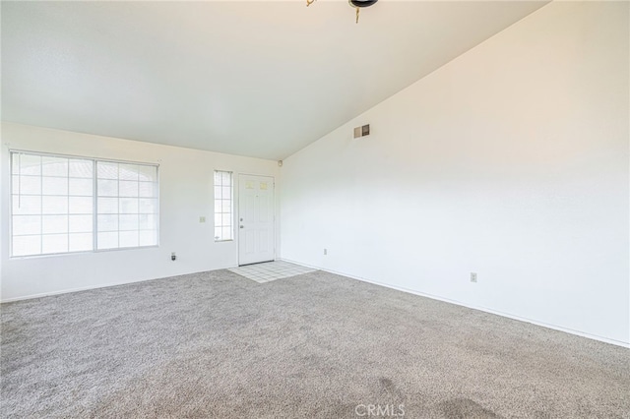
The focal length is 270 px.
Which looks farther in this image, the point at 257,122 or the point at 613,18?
the point at 257,122

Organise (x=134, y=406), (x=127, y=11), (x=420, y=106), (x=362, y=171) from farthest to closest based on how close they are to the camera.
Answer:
(x=362, y=171) → (x=420, y=106) → (x=127, y=11) → (x=134, y=406)

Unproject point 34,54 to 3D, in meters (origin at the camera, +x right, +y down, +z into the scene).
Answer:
(-2.66, -1.47, 2.56)

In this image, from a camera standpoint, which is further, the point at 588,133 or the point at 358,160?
the point at 358,160

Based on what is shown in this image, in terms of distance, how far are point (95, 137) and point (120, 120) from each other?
0.72 metres

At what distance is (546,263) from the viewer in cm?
289

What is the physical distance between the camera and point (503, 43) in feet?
10.3

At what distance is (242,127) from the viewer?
4.58 meters

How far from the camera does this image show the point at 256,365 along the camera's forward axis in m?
2.15

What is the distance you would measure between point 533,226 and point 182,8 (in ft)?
13.4

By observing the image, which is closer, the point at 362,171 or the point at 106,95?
the point at 106,95

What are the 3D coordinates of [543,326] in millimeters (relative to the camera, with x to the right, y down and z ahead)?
(2454, 1251, 2891)

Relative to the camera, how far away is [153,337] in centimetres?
262

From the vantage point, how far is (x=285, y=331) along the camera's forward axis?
2.74 metres

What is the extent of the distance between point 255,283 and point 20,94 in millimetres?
3750

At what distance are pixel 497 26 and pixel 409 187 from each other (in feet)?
6.94

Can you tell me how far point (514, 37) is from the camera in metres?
3.06

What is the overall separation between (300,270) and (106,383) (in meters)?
3.66

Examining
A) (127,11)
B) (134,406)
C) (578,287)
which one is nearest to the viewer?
(134,406)

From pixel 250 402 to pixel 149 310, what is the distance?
2273 millimetres

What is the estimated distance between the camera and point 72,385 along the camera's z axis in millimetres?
1912

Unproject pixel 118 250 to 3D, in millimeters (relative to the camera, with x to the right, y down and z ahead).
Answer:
(-3218, 669, 4418)

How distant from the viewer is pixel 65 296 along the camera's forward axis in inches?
149
